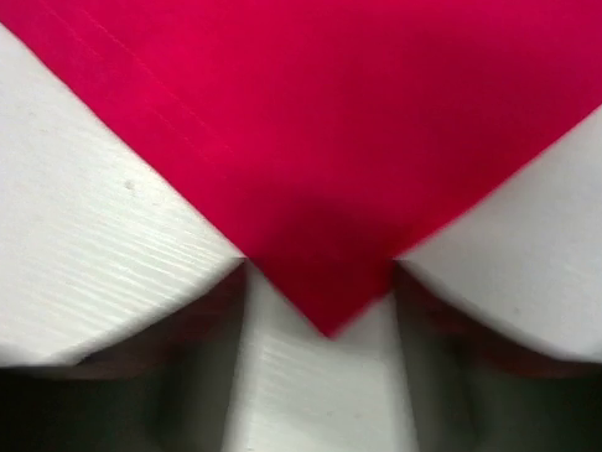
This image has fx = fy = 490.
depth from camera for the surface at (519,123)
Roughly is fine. approx. 129 mm
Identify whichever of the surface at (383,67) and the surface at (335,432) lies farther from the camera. the surface at (335,432)
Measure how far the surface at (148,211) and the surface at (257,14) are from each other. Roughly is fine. approx. 70 mm
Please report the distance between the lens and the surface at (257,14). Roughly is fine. approx. 131 mm
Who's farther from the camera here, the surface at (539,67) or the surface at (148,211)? the surface at (148,211)
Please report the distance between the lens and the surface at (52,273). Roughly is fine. approx. 172 mm
